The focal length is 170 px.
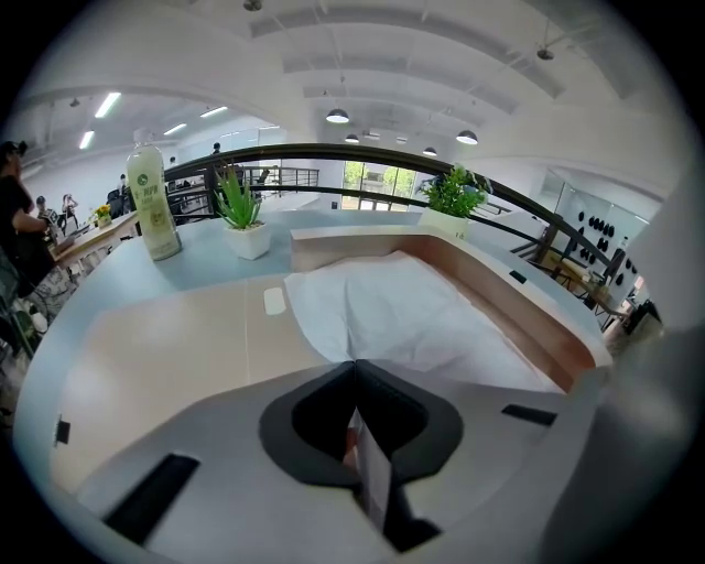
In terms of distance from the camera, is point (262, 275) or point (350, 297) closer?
point (350, 297)

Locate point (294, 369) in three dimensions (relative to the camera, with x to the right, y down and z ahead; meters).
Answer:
(-0.043, 0.062, 0.105)

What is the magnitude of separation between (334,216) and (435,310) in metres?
0.388

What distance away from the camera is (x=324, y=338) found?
0.398ft

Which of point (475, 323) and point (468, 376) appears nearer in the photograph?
point (468, 376)

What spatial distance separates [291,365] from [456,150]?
6.539m

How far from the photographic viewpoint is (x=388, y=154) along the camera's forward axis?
0.686 metres

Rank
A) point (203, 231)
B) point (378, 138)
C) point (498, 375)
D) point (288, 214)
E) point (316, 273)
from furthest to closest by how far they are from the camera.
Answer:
point (378, 138)
point (288, 214)
point (203, 231)
point (316, 273)
point (498, 375)

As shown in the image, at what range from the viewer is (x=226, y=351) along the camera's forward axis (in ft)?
0.344

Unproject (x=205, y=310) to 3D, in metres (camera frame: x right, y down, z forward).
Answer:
(-0.150, 0.029, 0.132)

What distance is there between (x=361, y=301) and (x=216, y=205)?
1339mm

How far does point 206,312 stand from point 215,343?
1.73 inches

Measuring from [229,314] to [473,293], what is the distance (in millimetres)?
274

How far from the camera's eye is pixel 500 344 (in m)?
0.114

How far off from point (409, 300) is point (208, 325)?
18.4cm

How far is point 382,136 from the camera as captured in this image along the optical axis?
4531 mm

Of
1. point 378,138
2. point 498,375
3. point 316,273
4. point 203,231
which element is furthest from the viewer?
point 378,138

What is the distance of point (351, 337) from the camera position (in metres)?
0.122

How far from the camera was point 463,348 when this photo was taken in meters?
0.114

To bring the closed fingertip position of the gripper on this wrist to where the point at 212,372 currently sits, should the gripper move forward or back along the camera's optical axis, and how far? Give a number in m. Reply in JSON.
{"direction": "back", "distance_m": 0.021}

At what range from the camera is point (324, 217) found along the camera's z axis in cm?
42.2

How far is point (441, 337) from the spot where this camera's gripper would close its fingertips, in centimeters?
6.2

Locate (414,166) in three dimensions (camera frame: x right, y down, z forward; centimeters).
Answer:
(29.8, -57.5, 70.7)

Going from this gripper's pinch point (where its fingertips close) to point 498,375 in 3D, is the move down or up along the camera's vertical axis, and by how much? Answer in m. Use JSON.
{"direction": "down", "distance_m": 0.023}

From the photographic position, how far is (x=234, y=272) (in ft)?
0.614

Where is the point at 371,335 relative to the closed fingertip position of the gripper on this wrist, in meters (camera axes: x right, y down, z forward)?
(0.005, -0.012, 0.014)

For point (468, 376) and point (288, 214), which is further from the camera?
point (288, 214)
